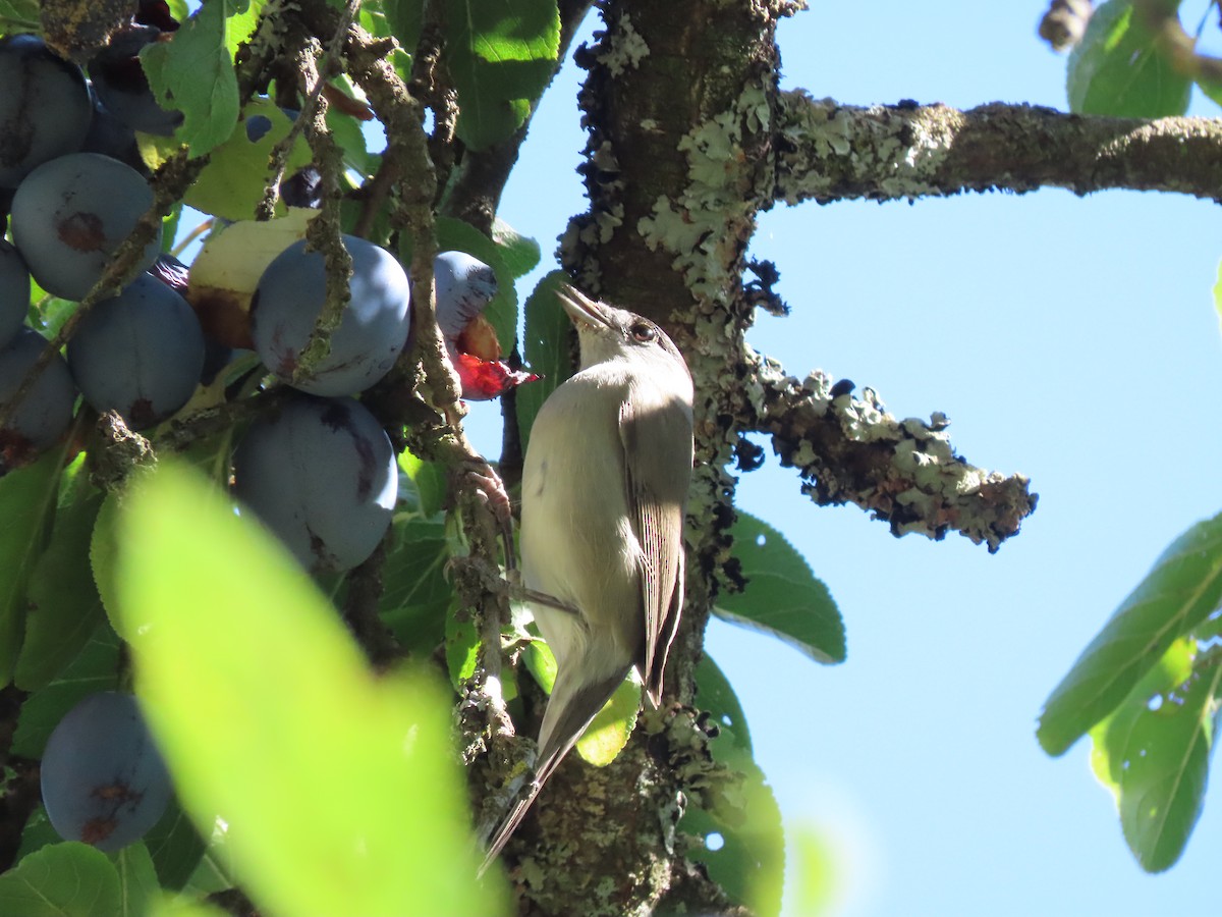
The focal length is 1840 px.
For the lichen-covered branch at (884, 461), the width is 0.02 m.
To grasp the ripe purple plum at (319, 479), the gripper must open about 0.03 m.
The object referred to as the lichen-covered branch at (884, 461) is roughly 0.07 m long.
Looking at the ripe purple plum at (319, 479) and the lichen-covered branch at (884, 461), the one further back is the lichen-covered branch.
